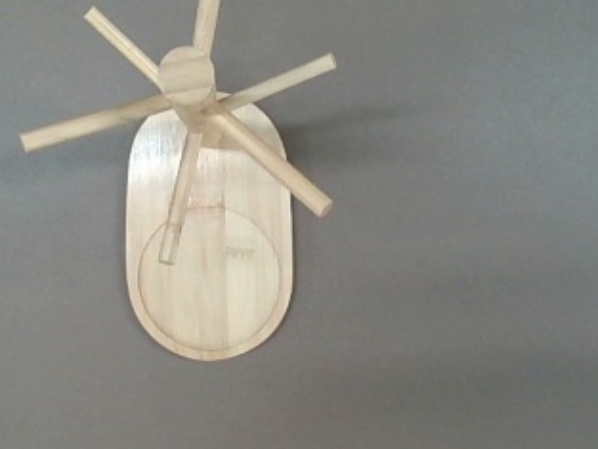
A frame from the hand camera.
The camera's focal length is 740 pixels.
### depth of the point at (482, 213)
Answer in a sentence.
From the viewpoint of this photo, the point at (482, 213) is 63.8 cm away.

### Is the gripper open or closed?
Can't tell; no gripper is visible.

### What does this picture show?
A light wooden rack with several pegs sticking out from a central post on a rounded base, seen from above on a plain grey surface.

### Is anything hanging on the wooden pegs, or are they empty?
The pegs are empty.

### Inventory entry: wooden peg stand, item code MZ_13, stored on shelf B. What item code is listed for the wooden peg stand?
MZ_13

### What distance is the rack @ (207, 251) from the camera at? Answer in a sentence.
The z-distance from the camera to the rack @ (207, 251) is 60.8 cm.

